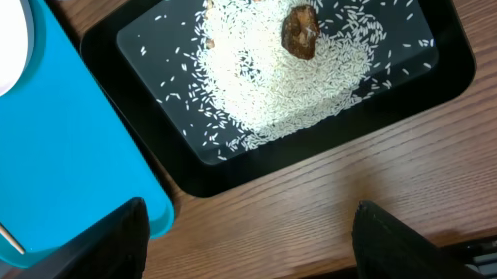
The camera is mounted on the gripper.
Say how far the tool tip is from the black tray @ <204, 175>. Give it in cm. Return JSON.

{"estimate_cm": 25.3}

